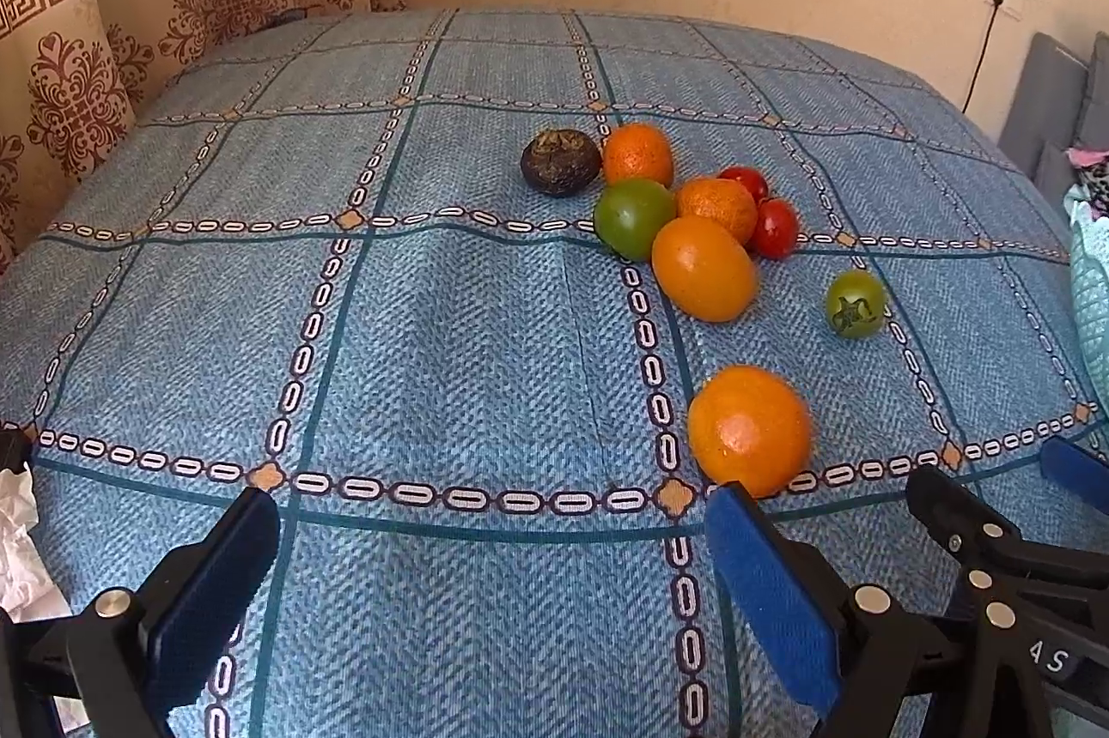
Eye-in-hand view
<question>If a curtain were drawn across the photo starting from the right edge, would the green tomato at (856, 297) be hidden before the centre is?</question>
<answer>Yes</answer>
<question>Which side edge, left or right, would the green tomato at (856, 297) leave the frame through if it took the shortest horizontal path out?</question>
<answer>Right</answer>
